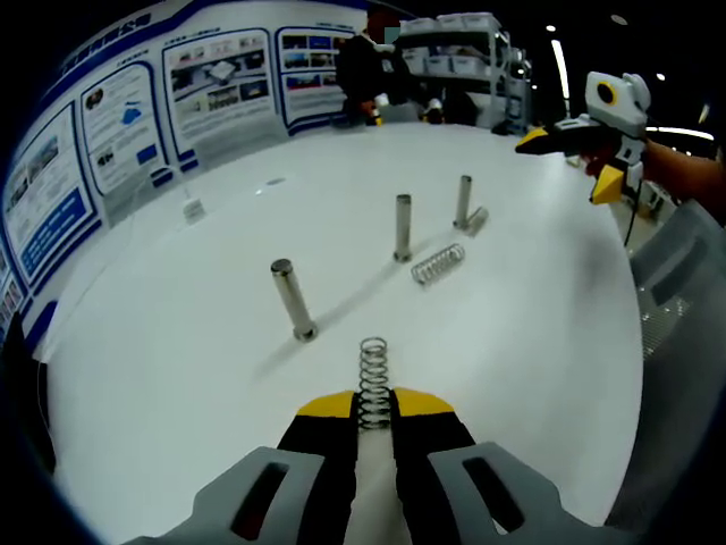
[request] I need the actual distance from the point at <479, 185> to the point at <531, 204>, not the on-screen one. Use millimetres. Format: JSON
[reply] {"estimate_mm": 95}
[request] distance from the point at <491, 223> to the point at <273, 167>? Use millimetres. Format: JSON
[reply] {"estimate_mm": 516}
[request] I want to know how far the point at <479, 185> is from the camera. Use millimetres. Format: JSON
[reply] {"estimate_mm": 353}
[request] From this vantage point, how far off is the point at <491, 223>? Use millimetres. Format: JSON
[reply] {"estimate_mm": 255}
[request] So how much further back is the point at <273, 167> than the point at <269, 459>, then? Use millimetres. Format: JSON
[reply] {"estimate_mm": 478}
